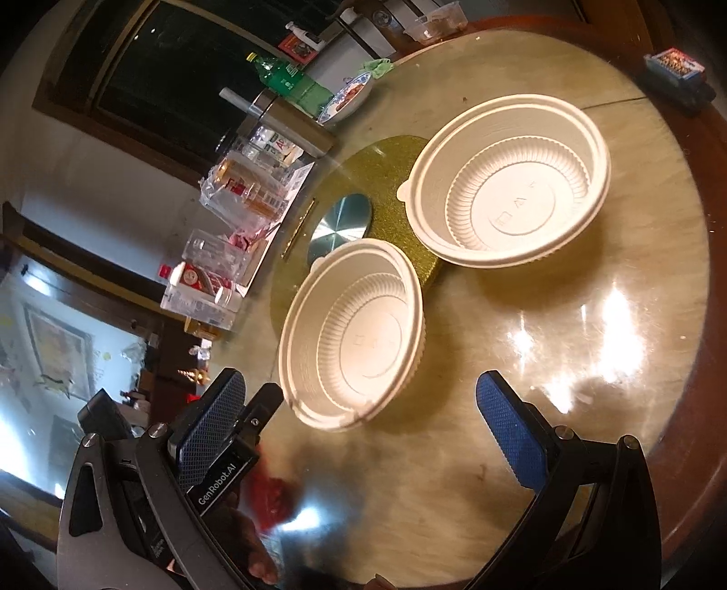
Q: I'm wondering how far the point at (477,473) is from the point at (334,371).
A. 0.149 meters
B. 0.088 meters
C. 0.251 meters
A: A
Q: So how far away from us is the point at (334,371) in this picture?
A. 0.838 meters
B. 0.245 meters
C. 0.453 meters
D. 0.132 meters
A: B
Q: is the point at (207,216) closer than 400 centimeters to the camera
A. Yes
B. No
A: A
